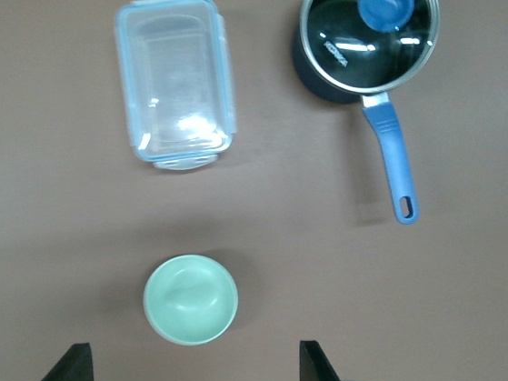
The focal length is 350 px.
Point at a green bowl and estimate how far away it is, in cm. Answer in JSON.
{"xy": [192, 299], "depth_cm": 54.8}
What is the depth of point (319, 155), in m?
0.53
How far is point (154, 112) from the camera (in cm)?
48.9
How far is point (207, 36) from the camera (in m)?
0.47
